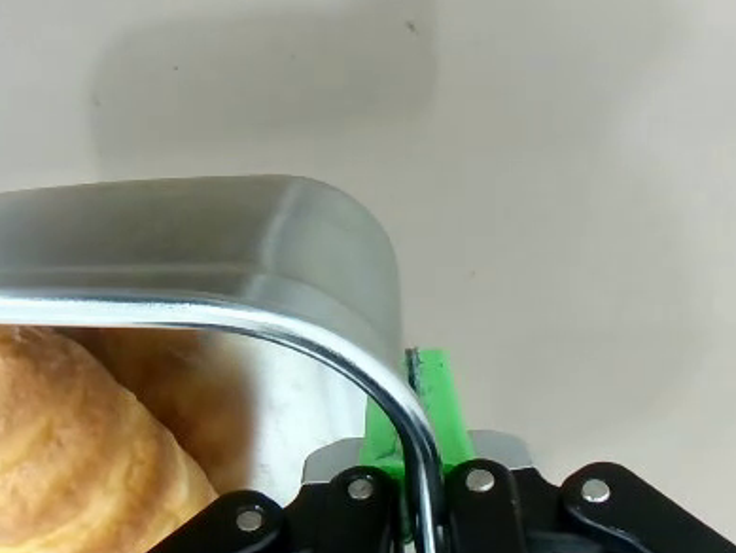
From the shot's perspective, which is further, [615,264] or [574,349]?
[574,349]

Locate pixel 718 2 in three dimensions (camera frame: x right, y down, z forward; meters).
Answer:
(0.123, -0.098, 0.209)

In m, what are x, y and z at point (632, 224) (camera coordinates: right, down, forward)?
(0.102, -0.020, 0.252)

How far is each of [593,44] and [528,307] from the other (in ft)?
0.35

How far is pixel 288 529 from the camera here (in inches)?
4.06

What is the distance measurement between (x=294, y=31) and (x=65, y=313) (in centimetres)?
15.9

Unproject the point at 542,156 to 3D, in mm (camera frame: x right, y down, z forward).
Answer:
(64, -44, 244)

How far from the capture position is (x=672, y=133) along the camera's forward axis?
0.23 metres

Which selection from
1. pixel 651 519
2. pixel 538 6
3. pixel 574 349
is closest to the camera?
pixel 651 519

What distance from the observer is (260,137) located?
25.3 centimetres

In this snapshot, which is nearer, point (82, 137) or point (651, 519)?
point (651, 519)

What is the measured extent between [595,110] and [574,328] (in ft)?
0.30

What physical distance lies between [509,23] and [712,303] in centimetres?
14.4

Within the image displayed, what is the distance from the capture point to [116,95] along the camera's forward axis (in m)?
0.25

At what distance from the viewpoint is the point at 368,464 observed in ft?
0.39

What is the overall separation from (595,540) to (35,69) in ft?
0.86

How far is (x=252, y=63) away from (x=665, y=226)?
169mm

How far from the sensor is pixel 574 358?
282mm

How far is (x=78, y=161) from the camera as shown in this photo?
0.876 feet

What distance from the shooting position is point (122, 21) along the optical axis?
238mm

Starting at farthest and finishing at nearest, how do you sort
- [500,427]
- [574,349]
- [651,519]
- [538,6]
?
[500,427] > [574,349] > [538,6] > [651,519]

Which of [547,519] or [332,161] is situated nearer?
[547,519]

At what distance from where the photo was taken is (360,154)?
25.2 centimetres
